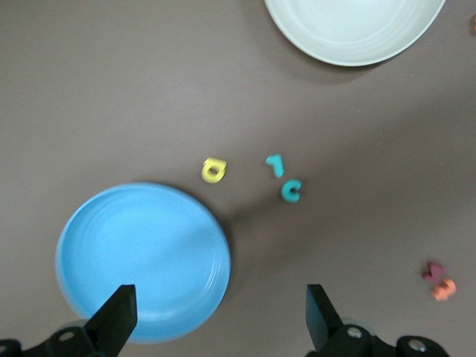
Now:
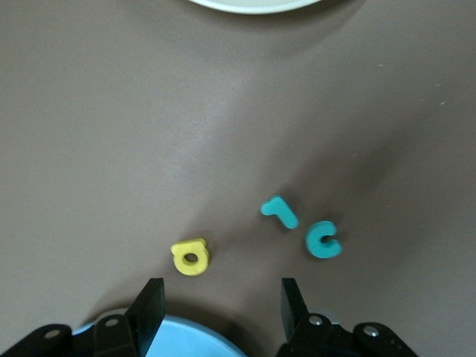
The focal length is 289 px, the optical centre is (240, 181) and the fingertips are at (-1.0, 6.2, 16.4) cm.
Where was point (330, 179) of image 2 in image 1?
[310, 158]
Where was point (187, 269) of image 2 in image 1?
[206, 177]
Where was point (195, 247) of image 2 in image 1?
[219, 165]
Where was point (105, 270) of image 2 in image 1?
[155, 157]
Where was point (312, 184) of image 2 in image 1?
[299, 157]
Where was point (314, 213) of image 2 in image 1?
[293, 173]
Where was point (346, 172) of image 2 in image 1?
[319, 158]
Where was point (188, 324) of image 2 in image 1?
[199, 206]
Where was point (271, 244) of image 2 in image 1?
[262, 181]
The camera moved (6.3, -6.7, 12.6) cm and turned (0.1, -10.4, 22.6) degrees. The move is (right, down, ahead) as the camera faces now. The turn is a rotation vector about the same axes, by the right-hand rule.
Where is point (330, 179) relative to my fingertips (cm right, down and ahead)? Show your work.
Same point in image 1: (310, 158)
Lens distortion: small
Without the rotation = (310, 158) rotated by (-0.1, 10.4, -22.6) degrees = (352, 120)
Parallax in y = 120 - 179 = -59 px
Pixels from centre = 120 - 181 = -61 px
Depth = (focal length × move down - pixels from centre × move ahead) / parallax = (289 × (-6.7) - (-61) × 12.6) / (-59) = (-1936.3 - (-768.6)) / (-59) = -1167.7 / (-59) = 19.8 cm
Right of the camera = (x - centre x) × depth / focal length = (330 - 240) × 19.8 / 289 = 6.2 cm
Down from the camera = (y - centre y) × depth / focal length = (179 - 181) × 19.8 / 289 = -0.1 cm
From the fingertips = (right, down, depth) - fingertips = (6.2, -0.1, 19.8) - (-1.0, 6.2, 16.4) = (7.2, -6.3, 3.4) cm
Would the fingertips close on that exact spot? no
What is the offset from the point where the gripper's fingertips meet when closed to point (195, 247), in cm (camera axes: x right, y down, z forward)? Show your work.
Same point in image 1: (219, 165)
Lens distortion: small
Without the rotation = (219, 165) rotated by (-0.1, 10.4, -22.6) degrees = (266, 165)
Parallax in y = 165 - 247 = -82 px
Pixels from centre = 165 - 181 = -16 px
Depth = (focal length × move down - pixels from centre × move ahead) / parallax = (289 × (-6.7) - (-16) × 12.6) / (-82) = (-1936.3 - (-201.6)) / (-82) = -1734.7 / (-82) = 21.2 cm
Right of the camera = (x - centre x) × depth / focal length = (195 - 240) × 21.2 / 289 = -3.3 cm
Down from the camera = (y - centre y) × depth / focal length = (247 - 181) × 21.2 / 289 = 4.8 cm
From the fingertips = (right, down, depth) - fingertips = (-3.3, 4.8, 21.2) - (-1.0, 6.2, 16.4) = (-2.3, -1.4, 4.8) cm
Would the fingertips close on that exact spot? no
